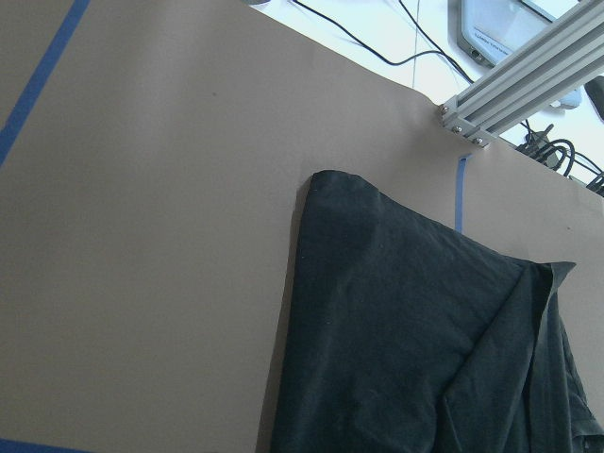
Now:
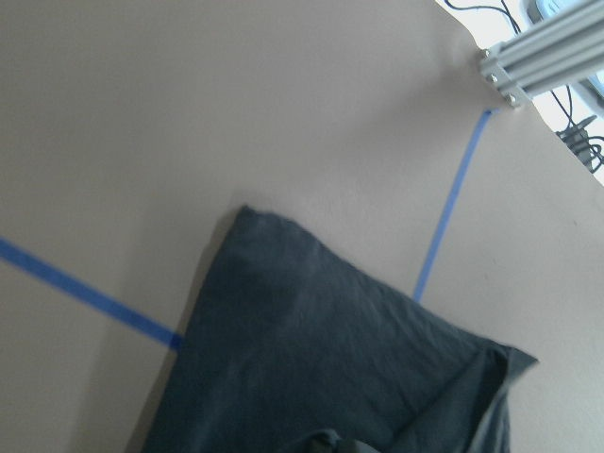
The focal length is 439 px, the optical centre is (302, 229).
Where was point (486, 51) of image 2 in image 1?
[444, 107]
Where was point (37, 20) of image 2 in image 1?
[55, 226]
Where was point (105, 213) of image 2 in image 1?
[166, 386]
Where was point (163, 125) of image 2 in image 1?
[193, 281]
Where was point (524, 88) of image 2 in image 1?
[487, 129]
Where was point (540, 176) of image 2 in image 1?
[526, 199]
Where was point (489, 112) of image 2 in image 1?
[464, 159]
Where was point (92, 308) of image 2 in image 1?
out of view
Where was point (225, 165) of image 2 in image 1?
[257, 297]
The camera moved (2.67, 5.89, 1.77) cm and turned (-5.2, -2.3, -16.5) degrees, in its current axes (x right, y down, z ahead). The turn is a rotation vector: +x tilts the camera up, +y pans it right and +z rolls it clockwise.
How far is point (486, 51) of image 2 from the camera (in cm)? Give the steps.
Same point in image 1: (444, 107)
Lens distortion: small
With the camera's turn undone = (444, 107) rotated by (5.2, 2.3, 16.5) degrees = (504, 112)
Shift in y = 112 - 51 = 61 px
Pixels from centre = 112 - 229 = -117 px
Depth = (focal length * move down - pixels from centre * move ahead) / shift = (439 * 5.89 - (-117) * 1.77) / 61 = (2585.71 - (-207.09)) / 61 = 2792.8 / 61 = 45.8 cm
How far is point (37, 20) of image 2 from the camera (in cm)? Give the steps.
Same point in image 1: (55, 226)
Lens distortion: small
With the camera's turn undone = (55, 226) rotated by (5.2, 2.3, 16.5) degrees = (91, 120)
Shift in y = 120 - 20 = 100 px
Pixels from centre = 120 - 229 = -109 px
Depth = (focal length * move down - pixels from centre * move ahead) / shift = (439 * 5.89 - (-109) * 1.77) / 100 = (2585.71 - (-192.93)) / 100 = 2778.64 / 100 = 27.8 cm
